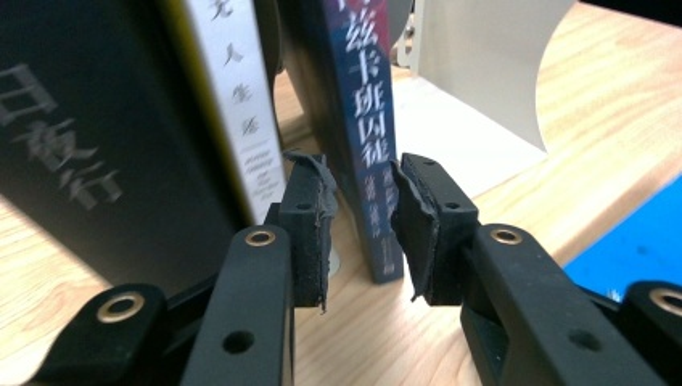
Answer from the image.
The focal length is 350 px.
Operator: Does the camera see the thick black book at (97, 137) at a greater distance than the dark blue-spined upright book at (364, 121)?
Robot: No.
